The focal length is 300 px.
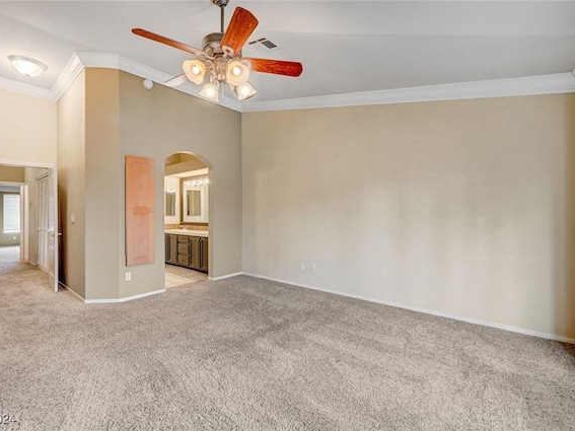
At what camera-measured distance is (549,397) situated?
2198 mm

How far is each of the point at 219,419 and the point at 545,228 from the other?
146 inches

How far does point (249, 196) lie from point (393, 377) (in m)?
3.92

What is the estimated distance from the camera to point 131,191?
13.5 feet

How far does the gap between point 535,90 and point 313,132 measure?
2776mm

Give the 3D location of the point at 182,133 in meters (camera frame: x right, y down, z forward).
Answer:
(-1.67, -1.30, 4.73)

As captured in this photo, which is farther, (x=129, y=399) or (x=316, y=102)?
(x=316, y=102)

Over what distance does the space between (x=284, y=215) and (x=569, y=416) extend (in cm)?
394

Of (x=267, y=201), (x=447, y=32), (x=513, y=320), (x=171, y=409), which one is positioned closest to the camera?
(x=171, y=409)

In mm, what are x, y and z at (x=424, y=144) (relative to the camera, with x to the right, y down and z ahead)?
(1799, -935, 3997)

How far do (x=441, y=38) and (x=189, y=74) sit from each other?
2.41m

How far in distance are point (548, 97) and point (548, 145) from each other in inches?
21.1

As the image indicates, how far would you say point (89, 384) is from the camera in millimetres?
2195

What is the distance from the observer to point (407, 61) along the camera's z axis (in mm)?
3420

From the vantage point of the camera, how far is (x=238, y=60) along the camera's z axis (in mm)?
2387

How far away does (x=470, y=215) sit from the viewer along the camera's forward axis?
3.70m

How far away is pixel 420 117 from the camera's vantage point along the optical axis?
4.03m

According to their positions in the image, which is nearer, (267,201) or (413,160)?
(413,160)

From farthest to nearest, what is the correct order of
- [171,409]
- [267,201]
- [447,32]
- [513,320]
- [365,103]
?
1. [267,201]
2. [365,103]
3. [513,320]
4. [447,32]
5. [171,409]

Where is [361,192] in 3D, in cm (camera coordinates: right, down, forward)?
(109, -34, 446)

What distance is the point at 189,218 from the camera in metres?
7.60

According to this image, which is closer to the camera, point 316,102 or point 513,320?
point 513,320

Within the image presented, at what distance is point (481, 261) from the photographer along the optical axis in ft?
12.0
